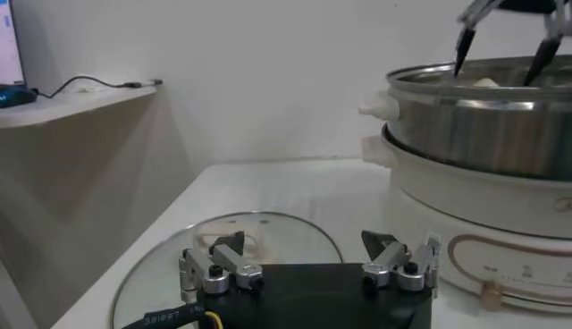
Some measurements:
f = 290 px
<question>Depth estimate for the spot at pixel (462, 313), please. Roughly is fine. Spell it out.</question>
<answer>Two hundred ninety-six millimetres</answer>
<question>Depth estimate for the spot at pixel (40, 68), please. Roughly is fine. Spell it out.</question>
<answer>Seven hundred thirty-nine millimetres</answer>
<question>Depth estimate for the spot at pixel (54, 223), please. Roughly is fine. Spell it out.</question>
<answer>Nine hundred twelve millimetres</answer>
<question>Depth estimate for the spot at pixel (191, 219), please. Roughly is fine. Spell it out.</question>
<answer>Five hundred thirteen millimetres</answer>
